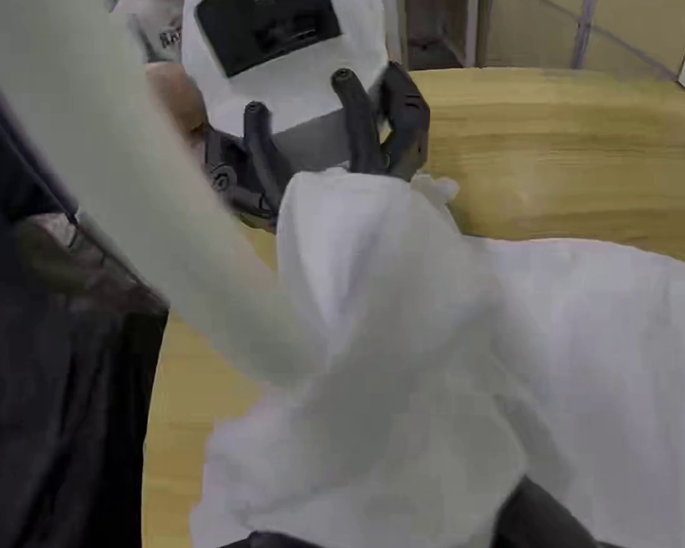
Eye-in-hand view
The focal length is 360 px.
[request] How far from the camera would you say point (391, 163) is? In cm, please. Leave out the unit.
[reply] 12.4
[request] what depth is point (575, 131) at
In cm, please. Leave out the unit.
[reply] 34.2
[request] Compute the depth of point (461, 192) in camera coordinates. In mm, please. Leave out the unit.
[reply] 311
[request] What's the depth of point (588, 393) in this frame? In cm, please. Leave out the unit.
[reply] 16.1
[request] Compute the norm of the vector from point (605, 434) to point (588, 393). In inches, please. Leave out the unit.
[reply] 1.1
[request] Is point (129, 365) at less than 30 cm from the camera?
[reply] No.
